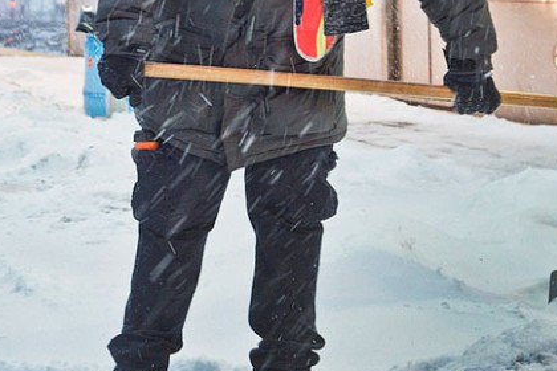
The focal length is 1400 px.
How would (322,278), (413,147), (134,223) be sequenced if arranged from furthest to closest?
(413,147)
(134,223)
(322,278)

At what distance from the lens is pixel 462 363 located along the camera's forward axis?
4.25 meters

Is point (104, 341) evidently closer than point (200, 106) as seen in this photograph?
No

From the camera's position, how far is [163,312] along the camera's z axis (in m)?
3.94

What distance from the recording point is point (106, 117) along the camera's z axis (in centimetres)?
1219

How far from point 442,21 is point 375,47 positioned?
9.86m

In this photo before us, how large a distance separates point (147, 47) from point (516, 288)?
8.08 feet

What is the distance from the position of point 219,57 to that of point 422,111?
995 cm

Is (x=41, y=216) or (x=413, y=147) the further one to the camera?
(x=413, y=147)

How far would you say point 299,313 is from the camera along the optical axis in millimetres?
4115

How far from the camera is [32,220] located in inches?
292

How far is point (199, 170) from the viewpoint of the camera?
12.7 feet

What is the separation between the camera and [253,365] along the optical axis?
13.9 ft

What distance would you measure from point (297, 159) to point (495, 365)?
0.81m

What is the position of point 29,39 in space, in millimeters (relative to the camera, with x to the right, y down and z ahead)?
(-9389, -5518, 52140)

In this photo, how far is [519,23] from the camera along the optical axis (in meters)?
12.0

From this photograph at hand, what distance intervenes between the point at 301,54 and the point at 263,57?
0.11 m

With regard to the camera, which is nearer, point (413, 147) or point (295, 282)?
point (295, 282)

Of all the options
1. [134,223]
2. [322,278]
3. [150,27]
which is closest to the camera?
[150,27]

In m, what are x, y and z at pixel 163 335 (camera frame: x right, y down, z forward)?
(-0.32, 0.42, 3.97)

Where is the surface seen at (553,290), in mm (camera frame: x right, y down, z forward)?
(1048, 399, 5421)

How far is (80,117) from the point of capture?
11.9 meters

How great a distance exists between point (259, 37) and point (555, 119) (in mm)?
8533
